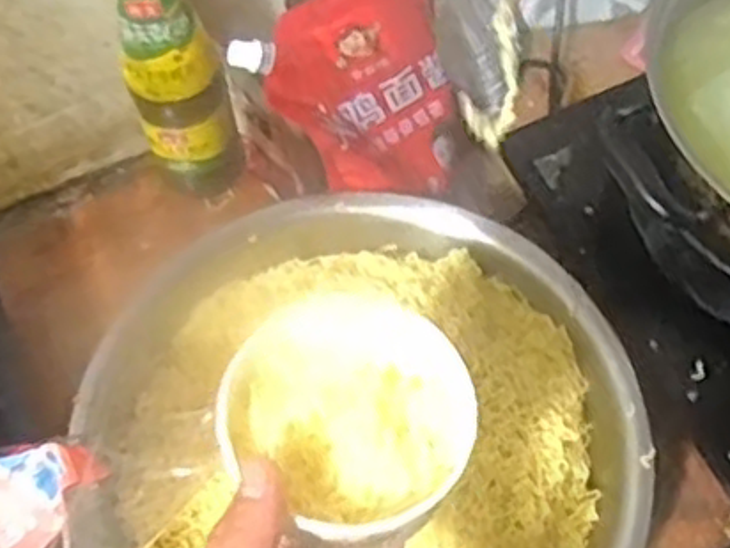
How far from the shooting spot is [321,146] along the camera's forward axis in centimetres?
69.8

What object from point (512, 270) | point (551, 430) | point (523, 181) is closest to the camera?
point (551, 430)

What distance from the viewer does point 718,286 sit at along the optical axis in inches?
26.29

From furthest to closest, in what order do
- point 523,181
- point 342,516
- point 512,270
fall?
point 523,181
point 512,270
point 342,516

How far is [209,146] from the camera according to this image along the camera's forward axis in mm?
784

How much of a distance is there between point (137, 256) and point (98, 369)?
0.595 feet

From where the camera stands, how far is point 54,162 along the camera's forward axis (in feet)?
2.757

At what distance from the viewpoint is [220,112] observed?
0.761 meters

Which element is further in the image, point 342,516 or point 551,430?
point 551,430

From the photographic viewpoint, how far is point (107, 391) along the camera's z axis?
0.666 m

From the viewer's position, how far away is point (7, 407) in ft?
2.300

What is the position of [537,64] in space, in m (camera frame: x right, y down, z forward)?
(0.153, -0.186, 0.891)

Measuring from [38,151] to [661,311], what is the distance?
0.504 metres

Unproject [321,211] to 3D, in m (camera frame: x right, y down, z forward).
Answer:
(-0.030, -0.043, 0.703)

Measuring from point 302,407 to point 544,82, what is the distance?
54.7cm

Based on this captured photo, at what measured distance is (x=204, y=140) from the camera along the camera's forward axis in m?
0.779

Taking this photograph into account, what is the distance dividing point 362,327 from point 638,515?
0.278 meters

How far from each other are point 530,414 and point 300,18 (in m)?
0.300

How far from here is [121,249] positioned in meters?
0.835

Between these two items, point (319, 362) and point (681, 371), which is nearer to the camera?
point (319, 362)

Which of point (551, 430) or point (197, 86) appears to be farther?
point (197, 86)

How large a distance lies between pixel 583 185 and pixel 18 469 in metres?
0.478

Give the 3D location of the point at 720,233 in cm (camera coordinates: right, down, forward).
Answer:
(21.7, -2.5, 61.3)
